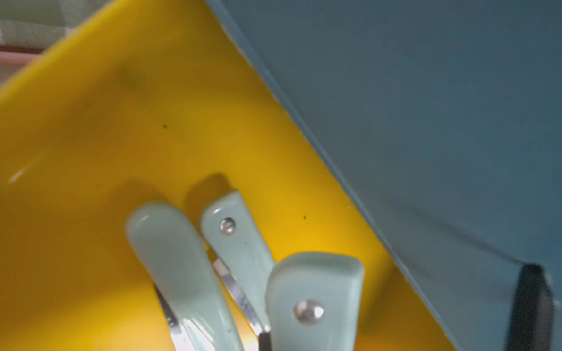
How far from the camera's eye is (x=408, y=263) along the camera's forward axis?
0.303 ft

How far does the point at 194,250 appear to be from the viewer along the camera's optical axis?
12.5 centimetres

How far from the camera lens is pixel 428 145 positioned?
0.199 ft

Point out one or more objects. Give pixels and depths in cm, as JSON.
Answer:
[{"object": "open yellow drawer", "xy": [25, 262], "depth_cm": 10.8}, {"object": "pale teal knife", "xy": [311, 311], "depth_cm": 6.9}]

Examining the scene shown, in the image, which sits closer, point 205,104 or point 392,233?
point 392,233

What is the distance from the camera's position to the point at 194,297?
0.413ft

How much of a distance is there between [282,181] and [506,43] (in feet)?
0.388

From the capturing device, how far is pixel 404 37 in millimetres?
51

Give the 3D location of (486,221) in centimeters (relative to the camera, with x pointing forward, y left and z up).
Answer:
(6.4, -4.3, -0.9)

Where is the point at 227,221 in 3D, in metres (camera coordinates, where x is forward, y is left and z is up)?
(0.136, 0.023, -0.019)

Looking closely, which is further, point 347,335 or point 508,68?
point 347,335

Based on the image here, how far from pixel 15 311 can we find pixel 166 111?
84 millimetres

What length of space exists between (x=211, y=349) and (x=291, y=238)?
0.062 meters

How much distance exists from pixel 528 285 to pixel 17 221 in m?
0.146

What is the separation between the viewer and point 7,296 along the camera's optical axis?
10.5cm

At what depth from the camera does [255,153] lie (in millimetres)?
150

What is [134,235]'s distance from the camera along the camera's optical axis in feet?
0.387

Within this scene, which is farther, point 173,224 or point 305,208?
point 305,208
